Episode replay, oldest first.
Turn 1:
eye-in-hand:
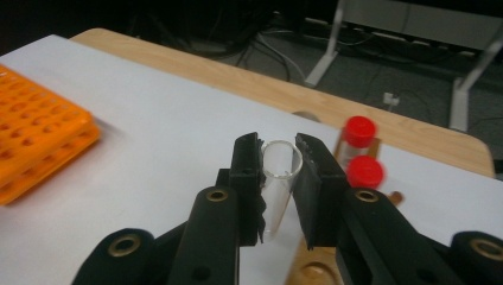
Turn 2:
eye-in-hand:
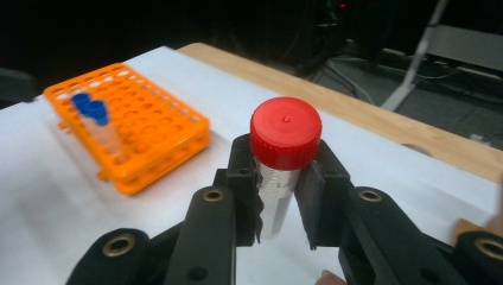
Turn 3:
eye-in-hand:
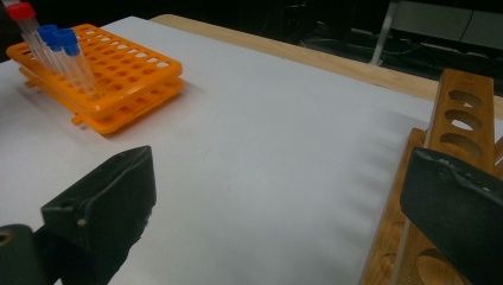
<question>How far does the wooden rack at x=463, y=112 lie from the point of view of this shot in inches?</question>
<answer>That's 7.2 inches.</answer>
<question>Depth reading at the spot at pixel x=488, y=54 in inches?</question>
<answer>63.6 inches or so.</answer>
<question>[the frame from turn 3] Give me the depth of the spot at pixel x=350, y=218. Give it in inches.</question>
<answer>It's 8.6 inches away.</answer>
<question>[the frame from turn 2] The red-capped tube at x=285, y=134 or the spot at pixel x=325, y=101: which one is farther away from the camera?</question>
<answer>The more distant is the spot at pixel x=325, y=101.</answer>
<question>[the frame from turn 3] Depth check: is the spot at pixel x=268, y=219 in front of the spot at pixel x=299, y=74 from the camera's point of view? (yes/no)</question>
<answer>Yes.</answer>
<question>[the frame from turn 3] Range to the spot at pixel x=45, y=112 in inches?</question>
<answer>Somewhere near 13.2 inches.</answer>
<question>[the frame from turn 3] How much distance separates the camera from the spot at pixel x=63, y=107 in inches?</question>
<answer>Somewhere near 13.4 inches.</answer>
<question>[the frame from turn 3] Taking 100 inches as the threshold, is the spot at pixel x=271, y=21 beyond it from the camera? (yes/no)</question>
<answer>No.</answer>
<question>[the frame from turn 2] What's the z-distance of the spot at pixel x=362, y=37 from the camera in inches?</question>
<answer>Around 67.2 inches.</answer>
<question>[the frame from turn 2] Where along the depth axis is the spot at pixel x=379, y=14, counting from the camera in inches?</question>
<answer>Looks like 58.1 inches.</answer>
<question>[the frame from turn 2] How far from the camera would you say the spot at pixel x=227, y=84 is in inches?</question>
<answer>Roughly 18.4 inches from the viewpoint.</answer>
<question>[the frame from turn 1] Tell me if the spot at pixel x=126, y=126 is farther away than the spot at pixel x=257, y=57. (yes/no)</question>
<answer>No.</answer>
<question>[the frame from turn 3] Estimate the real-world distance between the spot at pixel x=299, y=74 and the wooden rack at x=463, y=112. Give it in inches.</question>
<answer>Just about 9.3 inches.</answer>
